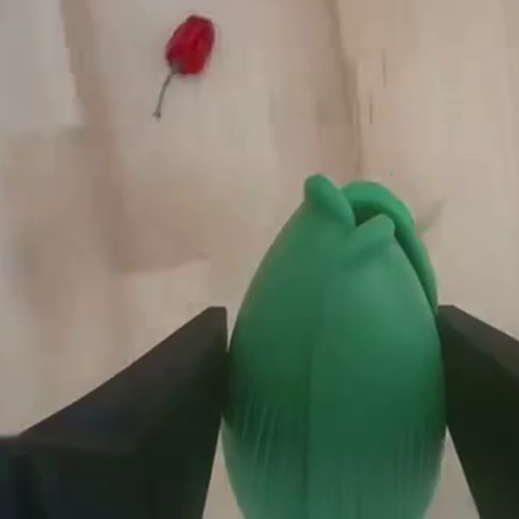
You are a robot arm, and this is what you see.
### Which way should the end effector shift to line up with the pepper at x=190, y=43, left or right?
Left, judging by the image.

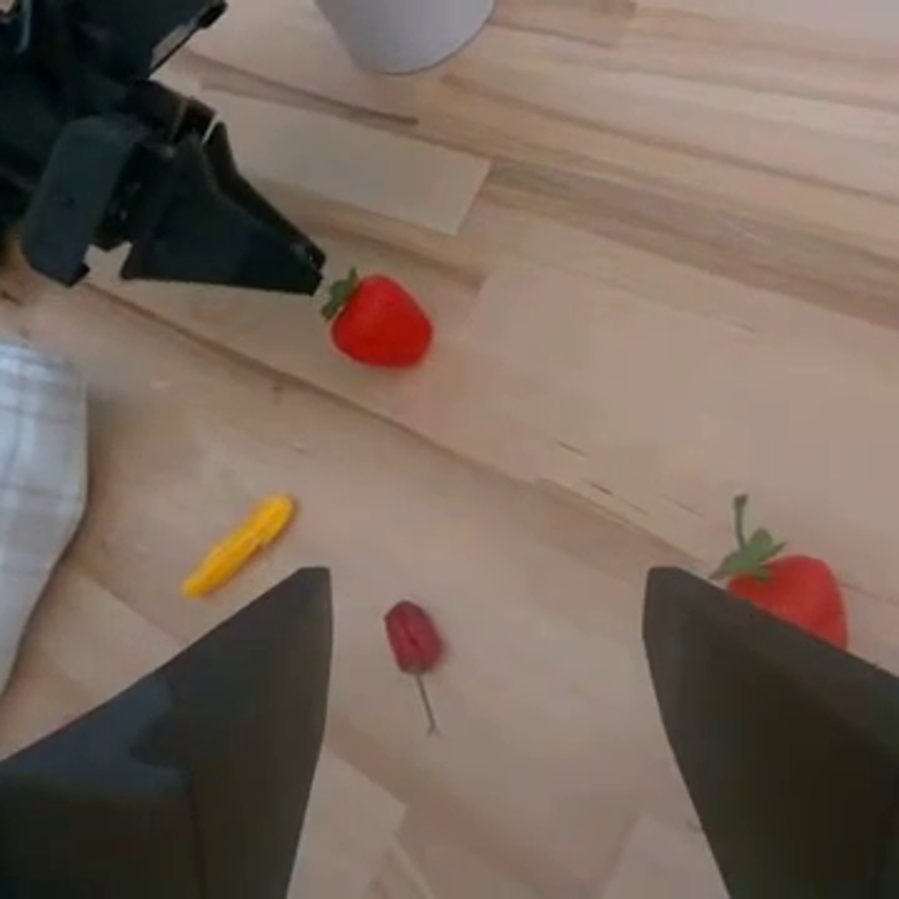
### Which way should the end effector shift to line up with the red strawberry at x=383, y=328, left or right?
Left, judging by the image.

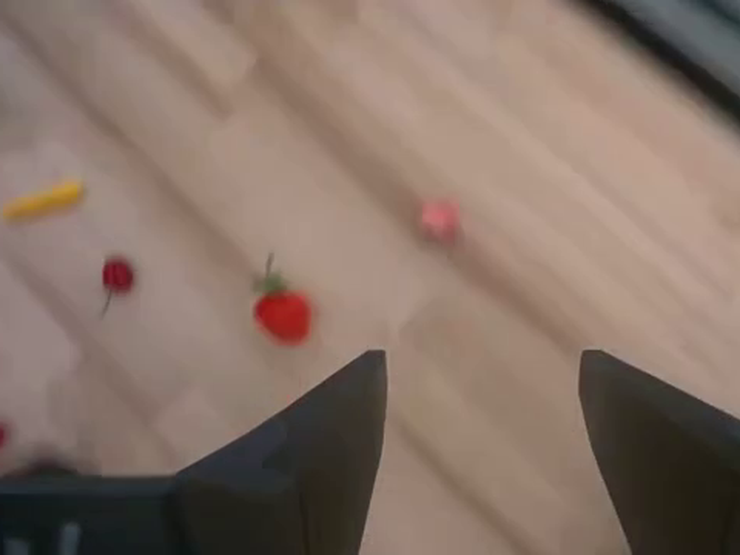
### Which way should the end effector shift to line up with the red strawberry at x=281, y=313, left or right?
Left, judging by the image.

